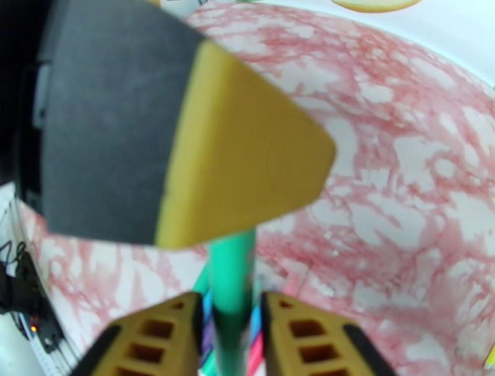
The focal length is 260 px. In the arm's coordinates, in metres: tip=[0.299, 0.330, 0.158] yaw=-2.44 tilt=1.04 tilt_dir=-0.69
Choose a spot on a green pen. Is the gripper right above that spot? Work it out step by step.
Green pen: at (231, 297)
Where the gripper would land: (239, 306)
Offset right in the image ≈ 0.002 m
Offset up in the image ≈ 0.002 m
Image right, in the arm's axes = (cos(yaw), sin(yaw)) = (cos(-2.44), sin(-2.44)) = (-0.764, -0.645)
Image up, in the arm's axes = (-sin(yaw), cos(yaw)) = (0.645, -0.764)
Move = offset right * image right + offset up * image up = 0.002 * (-0.764, -0.645) + 0.002 * (0.645, -0.764) = (0.000, -0.003) m
New position = tip + move = (0.299, 0.330) + (0.000, -0.003) = (0.299, 0.327) m
Length of the move = sqrt(0.000^2 + (-0.003)^2) = 0.003 m
Lined up (within 0.02 m)? 0.003 < 0.02, so yes
